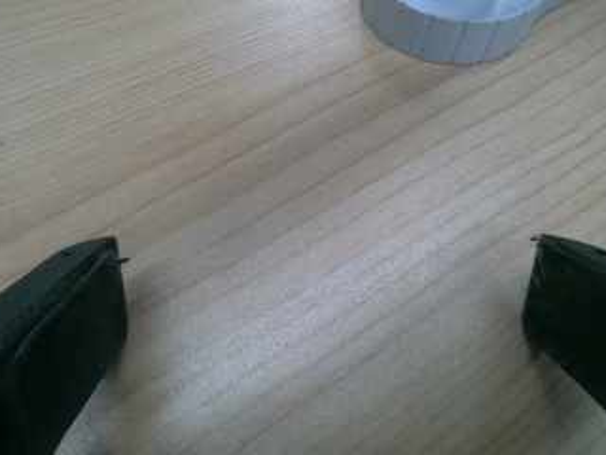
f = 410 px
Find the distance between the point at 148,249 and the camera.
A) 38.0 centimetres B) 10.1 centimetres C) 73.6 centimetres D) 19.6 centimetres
B)
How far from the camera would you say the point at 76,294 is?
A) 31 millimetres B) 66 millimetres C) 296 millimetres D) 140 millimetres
B)
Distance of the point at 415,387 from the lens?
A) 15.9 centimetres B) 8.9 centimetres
B)
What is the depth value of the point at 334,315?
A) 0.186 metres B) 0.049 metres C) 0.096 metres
C)
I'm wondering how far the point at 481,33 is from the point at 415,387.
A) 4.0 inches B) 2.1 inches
A)
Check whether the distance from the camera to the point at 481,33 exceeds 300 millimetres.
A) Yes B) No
B)
